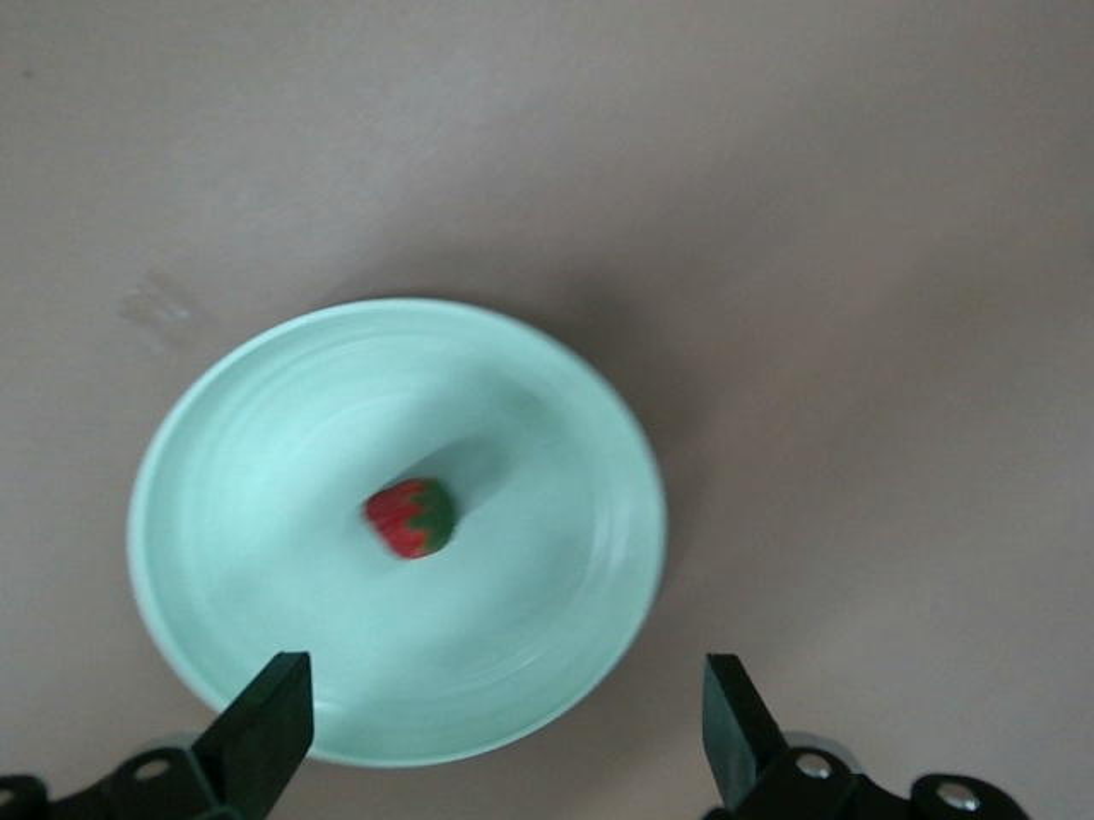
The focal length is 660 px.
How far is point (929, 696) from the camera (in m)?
0.347
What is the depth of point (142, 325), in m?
0.238
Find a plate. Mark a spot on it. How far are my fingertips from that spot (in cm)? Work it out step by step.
Where the fingertips would meet: at (510, 667), depth ~ 16.4 cm
Plate: at (582, 496), depth ~ 27.5 cm
Forward = object depth - fingertip depth = 27.5 - 16.4 = 11.1 cm
Right of the fingertips ~ 2.3 cm
Down from the fingertips ~ -3.0 cm
Distance = sqrt(forward**2 + right**2 + down**2) = sqrt(11.1**2 + 2.3**2 + (-3.0)**2) = 11.7 cm
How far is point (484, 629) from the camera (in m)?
0.287
